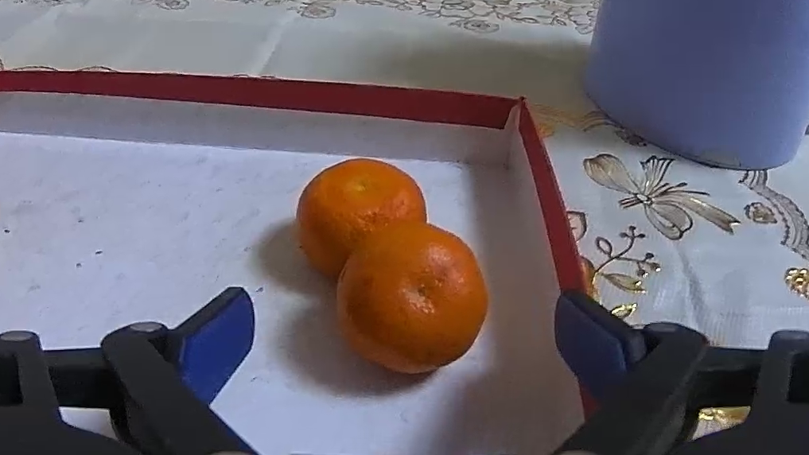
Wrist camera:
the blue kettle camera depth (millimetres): 258
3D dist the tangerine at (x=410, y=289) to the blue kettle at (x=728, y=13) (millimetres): 217
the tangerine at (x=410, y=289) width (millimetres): 42
